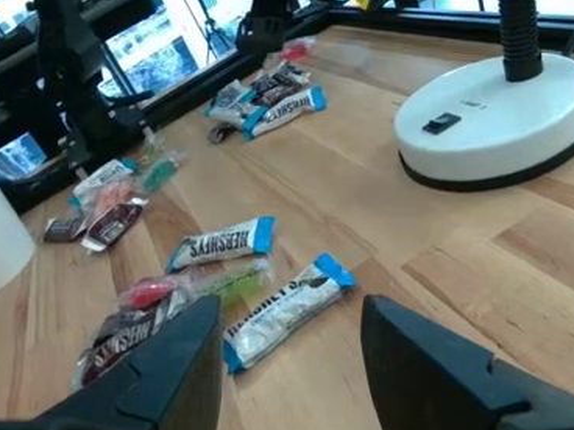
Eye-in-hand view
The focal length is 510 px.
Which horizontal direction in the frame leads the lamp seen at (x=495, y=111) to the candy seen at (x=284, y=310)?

left

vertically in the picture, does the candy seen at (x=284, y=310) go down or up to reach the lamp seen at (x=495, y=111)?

up

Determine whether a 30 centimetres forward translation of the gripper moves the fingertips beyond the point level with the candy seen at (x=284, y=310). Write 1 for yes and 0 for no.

1

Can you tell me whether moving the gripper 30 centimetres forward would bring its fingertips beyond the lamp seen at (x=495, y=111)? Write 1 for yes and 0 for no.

1

